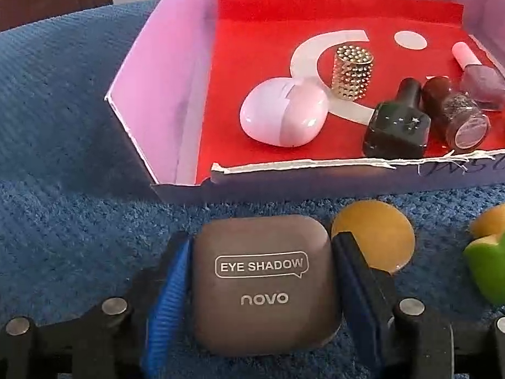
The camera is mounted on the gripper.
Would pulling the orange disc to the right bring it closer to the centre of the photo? no
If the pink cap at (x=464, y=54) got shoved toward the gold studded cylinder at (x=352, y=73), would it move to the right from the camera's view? no
